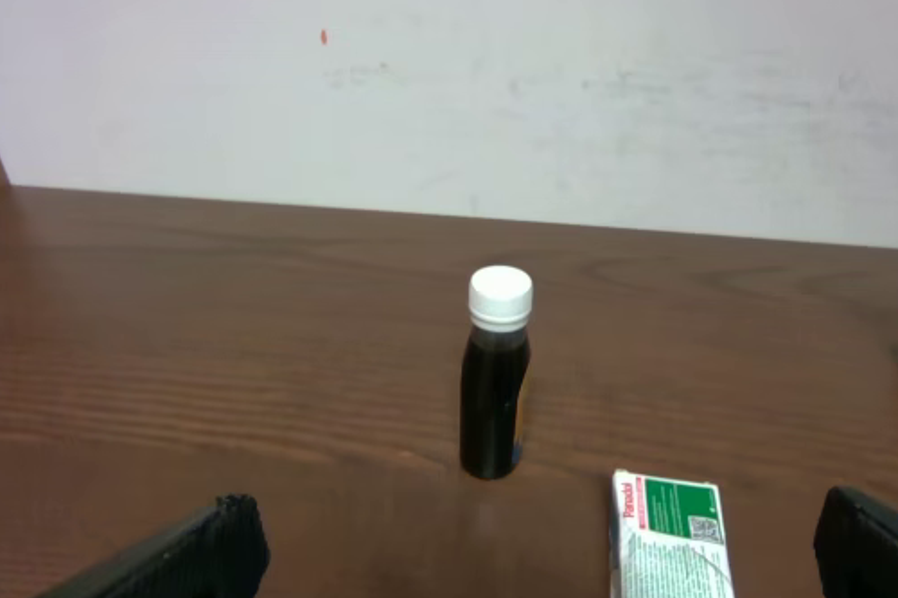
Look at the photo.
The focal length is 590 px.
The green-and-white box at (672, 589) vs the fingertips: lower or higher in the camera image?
lower
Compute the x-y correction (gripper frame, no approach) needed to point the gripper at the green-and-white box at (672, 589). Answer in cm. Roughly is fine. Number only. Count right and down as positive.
6, 13
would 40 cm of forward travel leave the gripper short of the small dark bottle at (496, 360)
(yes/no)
no
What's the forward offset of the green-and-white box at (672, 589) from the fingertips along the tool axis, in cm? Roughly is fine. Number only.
9
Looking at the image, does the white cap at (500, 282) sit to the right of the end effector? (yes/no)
no
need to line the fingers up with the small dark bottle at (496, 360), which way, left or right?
left
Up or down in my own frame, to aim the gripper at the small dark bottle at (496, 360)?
down
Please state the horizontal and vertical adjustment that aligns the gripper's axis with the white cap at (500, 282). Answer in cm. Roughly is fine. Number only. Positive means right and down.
-1, 3
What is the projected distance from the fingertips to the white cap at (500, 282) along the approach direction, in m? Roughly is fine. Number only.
0.18
